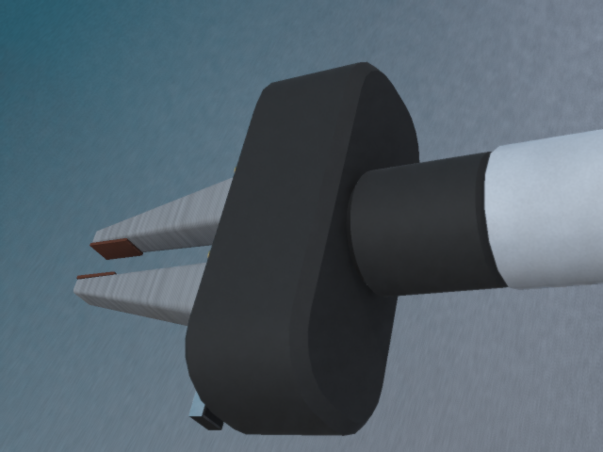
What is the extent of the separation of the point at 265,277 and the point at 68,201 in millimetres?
1923

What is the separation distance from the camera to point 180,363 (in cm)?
175.9

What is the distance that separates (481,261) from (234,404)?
0.082 m

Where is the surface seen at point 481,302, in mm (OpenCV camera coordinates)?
(389, 166, 1884)

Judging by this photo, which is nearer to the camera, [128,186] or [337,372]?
[337,372]

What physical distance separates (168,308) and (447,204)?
0.348 feet

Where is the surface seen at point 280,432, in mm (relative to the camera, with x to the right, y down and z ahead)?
(-6, 63, 266)

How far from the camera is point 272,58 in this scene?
2.531 m

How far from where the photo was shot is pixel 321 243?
253 millimetres

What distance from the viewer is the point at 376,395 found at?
0.270m

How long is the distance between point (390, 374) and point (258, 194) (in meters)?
1.517

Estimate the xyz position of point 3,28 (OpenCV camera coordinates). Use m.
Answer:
(-0.895, -0.593, 2.625)

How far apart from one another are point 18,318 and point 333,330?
1.704m

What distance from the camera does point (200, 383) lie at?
0.254m

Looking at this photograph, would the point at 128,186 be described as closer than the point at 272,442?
No

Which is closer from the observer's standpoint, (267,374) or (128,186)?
(267,374)

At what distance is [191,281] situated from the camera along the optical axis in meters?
0.297

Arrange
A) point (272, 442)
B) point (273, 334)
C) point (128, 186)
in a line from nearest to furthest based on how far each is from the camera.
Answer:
point (273, 334) → point (272, 442) → point (128, 186)

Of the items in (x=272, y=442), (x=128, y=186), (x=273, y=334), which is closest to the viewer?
(x=273, y=334)

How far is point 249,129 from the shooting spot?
0.971 ft

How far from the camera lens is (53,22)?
2655mm

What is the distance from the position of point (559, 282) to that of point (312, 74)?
0.113m

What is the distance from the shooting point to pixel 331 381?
0.810 ft
